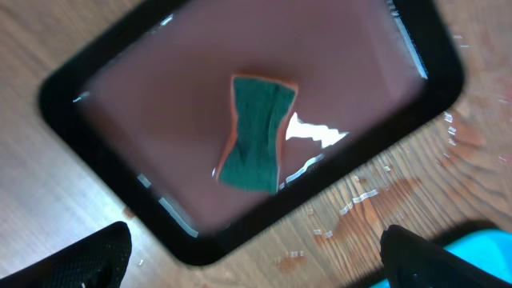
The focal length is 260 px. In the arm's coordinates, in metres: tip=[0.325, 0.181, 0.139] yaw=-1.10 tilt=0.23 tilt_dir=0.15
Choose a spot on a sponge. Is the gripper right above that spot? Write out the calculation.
Sponge: pixel (256, 132)
Going straight down, the gripper lands at: (243, 146)
Gap right in the picture: about 0.011 m
Gap up in the picture: about 0.012 m
Picture right, in the arm's axes = (cos(yaw), sin(yaw)) = (cos(-1.10), sin(-1.10)) = (0.454, -0.891)
Picture up, in the arm's axes = (-sin(yaw), cos(yaw)) = (0.891, 0.454)
Move = gap right * picture right + gap up * picture up = 0.011 * (0.454, -0.891) + 0.012 * (0.891, 0.454) = (0.016, -0.004) m
Goal = tip + move = (0.325, 0.181) + (0.016, -0.004) = (0.341, 0.177) m
Length of the move = sqrt(0.016^2 + (-0.004)^2) = 0.016 m
Lined up (within 0.02 m)? 0.016 < 0.02, so yes
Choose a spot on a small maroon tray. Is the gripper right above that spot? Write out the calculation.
Small maroon tray: pixel (73, 92)
Going straight down, the gripper lands at: (243, 146)
Gap right in the picture: about -0.132 m
Gap up in the picture: about 0.045 m
Picture right, in the arm's axes = (cos(yaw), sin(yaw)) = (cos(-1.10), sin(-1.10)) = (0.454, -0.891)
Picture up, in the arm's axes = (-sin(yaw), cos(yaw)) = (0.891, 0.454)
Move = gap right * picture right + gap up * picture up = -0.132 * (0.454, -0.891) + 0.045 * (0.891, 0.454) = (-0.020, 0.138) m
Goal = tip + move = (0.325, 0.181) + (-0.020, 0.138) = (0.305, 0.319) m
Length of the move = sqrt((-0.020)^2 + 0.138^2) = 0.139 m
Lined up (within 0.02 m)? 0.139 >= 0.02, so no
